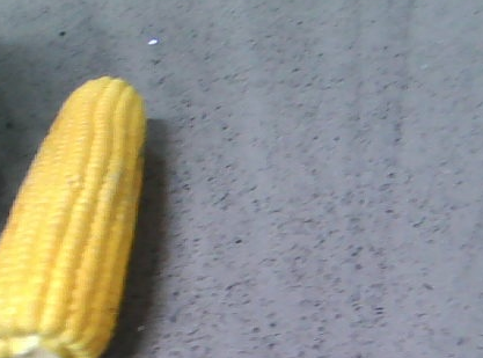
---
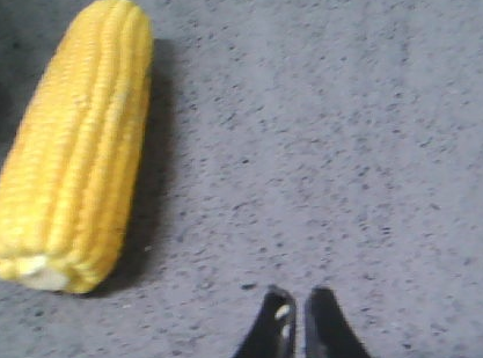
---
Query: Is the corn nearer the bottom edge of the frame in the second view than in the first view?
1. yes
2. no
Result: 2
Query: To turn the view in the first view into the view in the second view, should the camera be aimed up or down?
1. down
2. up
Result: 1
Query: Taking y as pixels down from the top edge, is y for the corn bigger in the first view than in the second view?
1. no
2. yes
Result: 2
